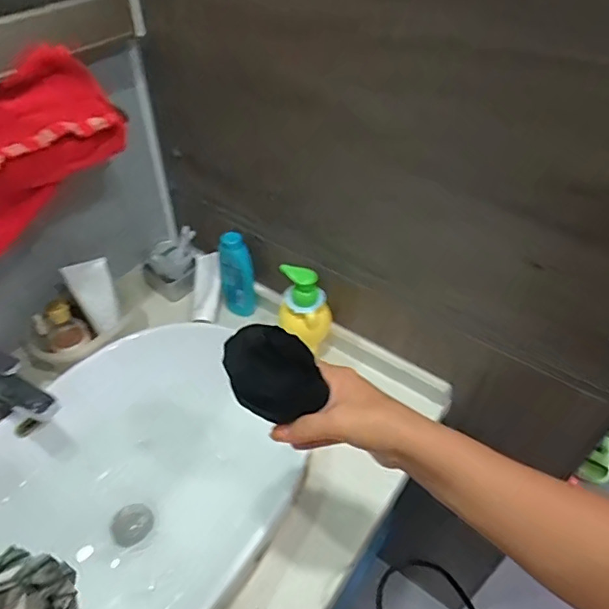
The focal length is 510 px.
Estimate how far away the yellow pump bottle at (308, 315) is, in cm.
80.3
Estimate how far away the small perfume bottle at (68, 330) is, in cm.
76.8
